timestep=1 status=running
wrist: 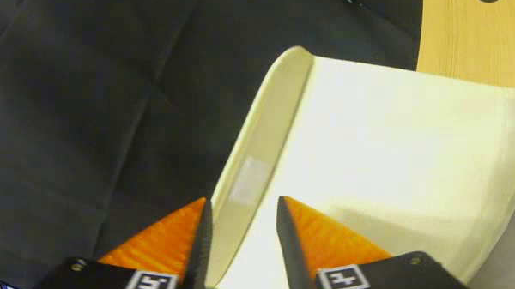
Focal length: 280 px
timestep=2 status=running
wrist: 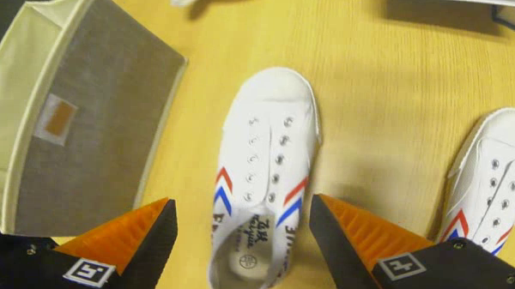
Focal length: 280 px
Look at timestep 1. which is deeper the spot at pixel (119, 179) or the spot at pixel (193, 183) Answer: spot at pixel (193, 183)
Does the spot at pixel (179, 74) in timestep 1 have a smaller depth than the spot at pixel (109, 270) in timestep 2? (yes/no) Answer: No.
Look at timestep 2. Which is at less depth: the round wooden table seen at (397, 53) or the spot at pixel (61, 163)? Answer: spot at pixel (61, 163)
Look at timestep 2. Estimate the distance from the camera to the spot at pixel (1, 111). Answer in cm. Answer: 25.7
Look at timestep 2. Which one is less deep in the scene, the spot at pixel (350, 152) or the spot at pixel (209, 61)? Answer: spot at pixel (350, 152)
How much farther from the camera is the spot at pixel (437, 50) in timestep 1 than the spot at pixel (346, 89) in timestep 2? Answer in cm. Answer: 12.0
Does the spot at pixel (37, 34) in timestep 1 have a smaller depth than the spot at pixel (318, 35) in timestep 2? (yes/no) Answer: No.
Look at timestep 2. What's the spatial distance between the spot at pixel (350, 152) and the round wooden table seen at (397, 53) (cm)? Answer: 12.9
